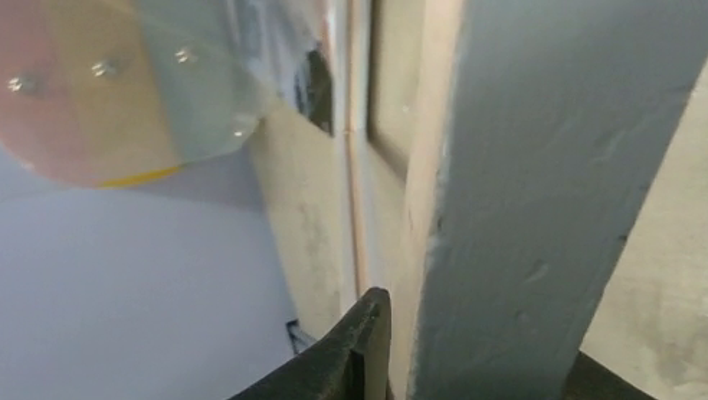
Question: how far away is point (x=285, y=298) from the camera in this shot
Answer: 35.1 inches

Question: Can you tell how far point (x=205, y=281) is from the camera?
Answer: 33.6 inches

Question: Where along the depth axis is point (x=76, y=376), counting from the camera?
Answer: 31.6 inches

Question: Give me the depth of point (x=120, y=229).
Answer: 32.3 inches

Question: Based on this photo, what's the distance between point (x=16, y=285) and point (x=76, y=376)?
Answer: 5.1 inches

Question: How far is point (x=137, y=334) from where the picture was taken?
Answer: 32.5 inches

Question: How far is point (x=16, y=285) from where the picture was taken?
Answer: 30.9 inches

